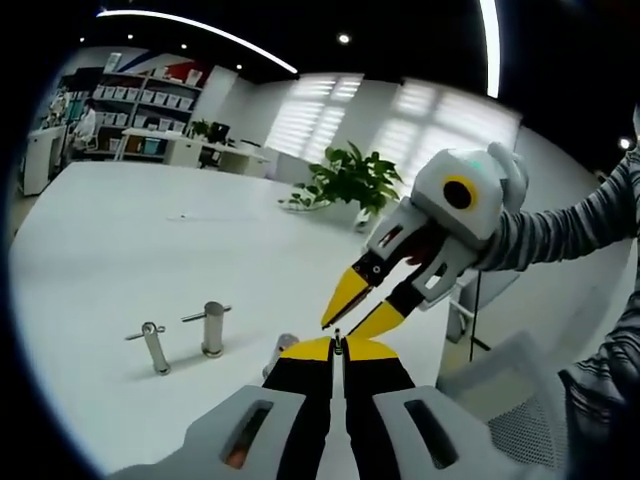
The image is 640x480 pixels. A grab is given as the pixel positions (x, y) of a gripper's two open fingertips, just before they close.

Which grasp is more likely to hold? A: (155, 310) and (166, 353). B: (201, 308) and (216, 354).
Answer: B

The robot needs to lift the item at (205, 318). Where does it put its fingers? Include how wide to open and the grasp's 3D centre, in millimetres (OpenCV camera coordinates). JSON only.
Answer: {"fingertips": [[187, 315], [236, 350]], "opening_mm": 63, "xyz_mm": [-120, 85, 168]}

